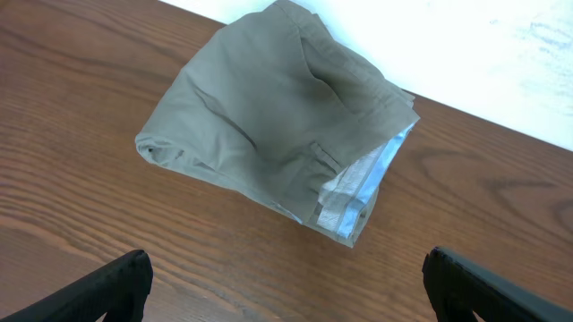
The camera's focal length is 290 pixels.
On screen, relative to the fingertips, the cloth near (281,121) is higher.
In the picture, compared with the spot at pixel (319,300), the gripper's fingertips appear higher.
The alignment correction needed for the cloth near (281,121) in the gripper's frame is 0.8 cm to the left and 4.0 cm down.
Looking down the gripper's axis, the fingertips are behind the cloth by 26.8 cm.
